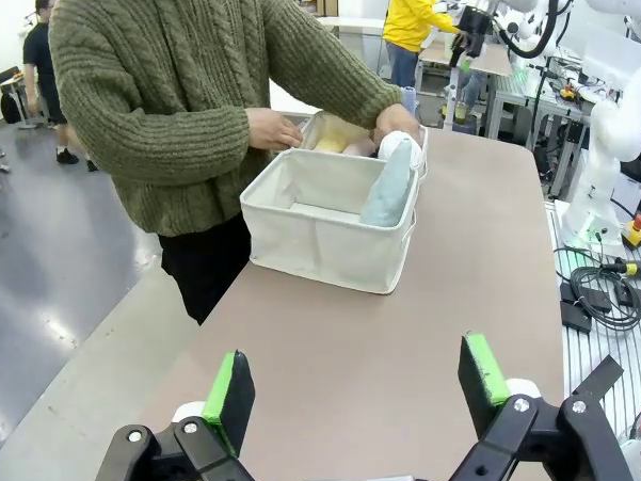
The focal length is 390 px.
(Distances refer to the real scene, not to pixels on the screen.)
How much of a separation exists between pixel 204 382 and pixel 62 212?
2619mm

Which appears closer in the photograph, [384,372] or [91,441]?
[384,372]

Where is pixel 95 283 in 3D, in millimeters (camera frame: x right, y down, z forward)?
(-1244, 235, 1888)

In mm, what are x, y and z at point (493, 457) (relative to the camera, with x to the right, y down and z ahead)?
(42, 52, 76)

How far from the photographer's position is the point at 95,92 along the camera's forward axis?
0.483 metres

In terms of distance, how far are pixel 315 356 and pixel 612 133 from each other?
34.50 inches

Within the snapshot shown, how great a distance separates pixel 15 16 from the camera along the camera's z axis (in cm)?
345.1

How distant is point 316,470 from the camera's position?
431 mm

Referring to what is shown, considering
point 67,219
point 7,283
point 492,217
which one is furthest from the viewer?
point 67,219

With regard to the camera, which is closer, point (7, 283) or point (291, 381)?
point (291, 381)

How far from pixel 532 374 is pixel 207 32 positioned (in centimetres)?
79.0

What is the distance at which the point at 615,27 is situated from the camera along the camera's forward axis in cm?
287.4

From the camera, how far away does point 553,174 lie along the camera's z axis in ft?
8.425

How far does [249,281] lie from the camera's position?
68.7 cm

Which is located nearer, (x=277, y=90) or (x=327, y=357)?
(x=327, y=357)

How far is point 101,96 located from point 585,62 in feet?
9.011

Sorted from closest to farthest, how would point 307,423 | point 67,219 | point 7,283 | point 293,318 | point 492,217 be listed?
point 307,423 < point 293,318 < point 492,217 < point 7,283 < point 67,219

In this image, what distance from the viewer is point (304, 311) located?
24.93 inches

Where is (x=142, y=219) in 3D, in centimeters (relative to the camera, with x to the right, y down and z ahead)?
(-35.7, -4.3, 72.0)

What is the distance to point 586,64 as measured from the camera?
1962mm

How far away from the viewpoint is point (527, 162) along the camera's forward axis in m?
1.032

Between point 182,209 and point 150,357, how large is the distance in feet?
3.599

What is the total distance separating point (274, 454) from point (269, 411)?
0.217ft
